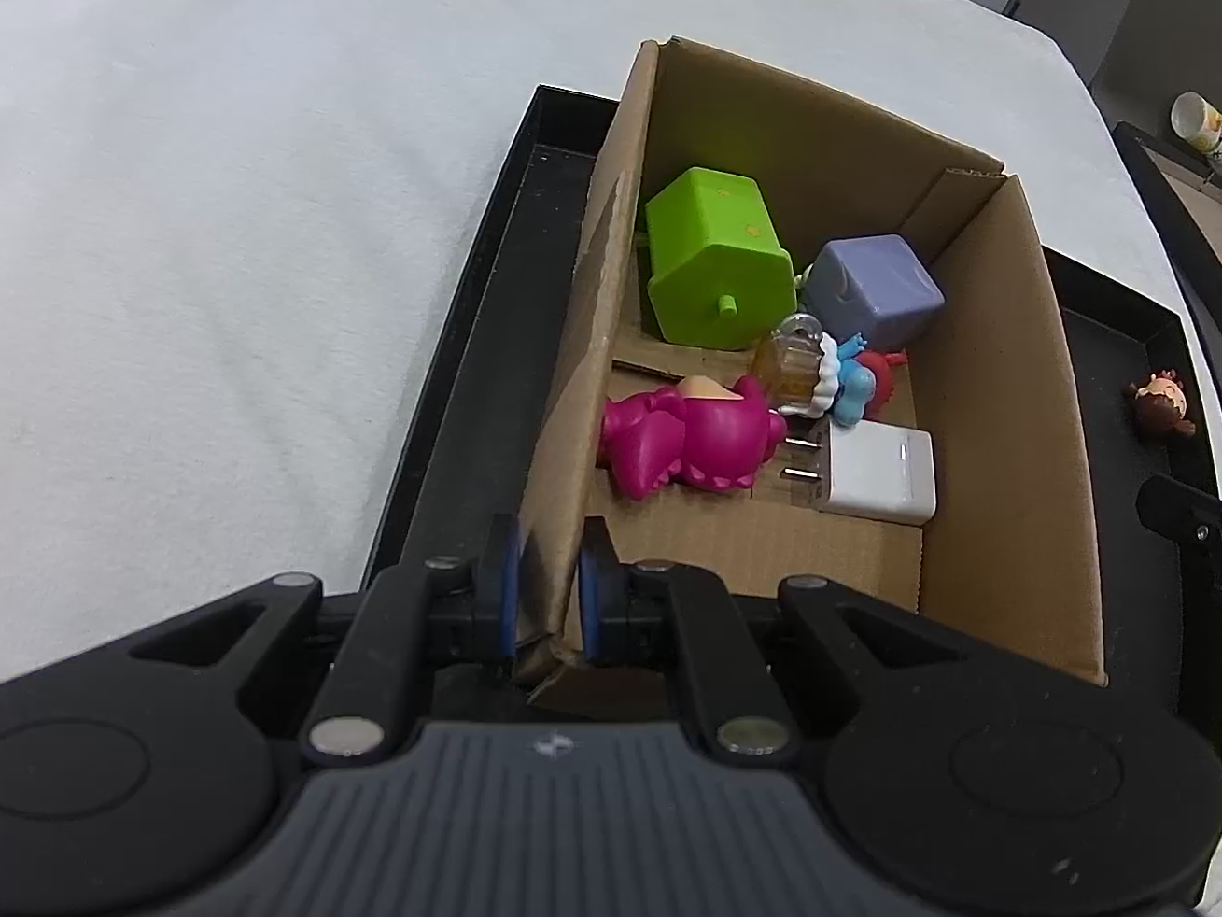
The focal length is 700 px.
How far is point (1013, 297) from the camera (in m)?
0.194
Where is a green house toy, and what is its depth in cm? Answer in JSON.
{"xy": [713, 272], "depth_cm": 21.4}
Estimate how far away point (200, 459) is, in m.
0.203
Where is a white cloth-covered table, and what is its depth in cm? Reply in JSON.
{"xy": [139, 211], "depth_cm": 25.7}
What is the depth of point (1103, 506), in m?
0.250
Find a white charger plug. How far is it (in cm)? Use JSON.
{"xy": [877, 472], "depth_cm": 21.0}
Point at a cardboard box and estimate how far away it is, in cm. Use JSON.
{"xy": [1017, 398], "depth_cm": 18.2}
